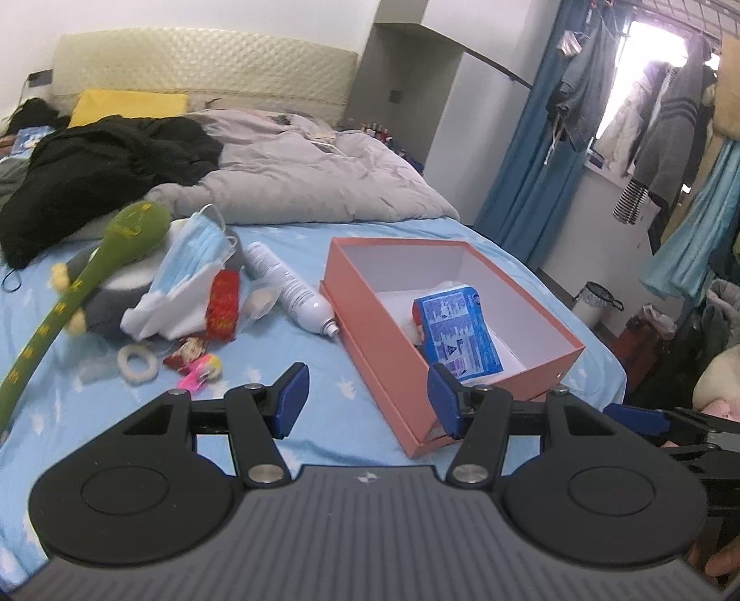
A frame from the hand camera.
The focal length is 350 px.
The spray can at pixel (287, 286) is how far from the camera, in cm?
54.4 cm.
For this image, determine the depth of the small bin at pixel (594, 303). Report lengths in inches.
74.2 in.
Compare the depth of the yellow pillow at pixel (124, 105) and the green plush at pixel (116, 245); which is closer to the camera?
The green plush.
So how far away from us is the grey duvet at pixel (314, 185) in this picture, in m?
0.811 m.
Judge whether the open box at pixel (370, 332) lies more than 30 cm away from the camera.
Yep.
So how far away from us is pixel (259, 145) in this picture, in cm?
102.6 cm.
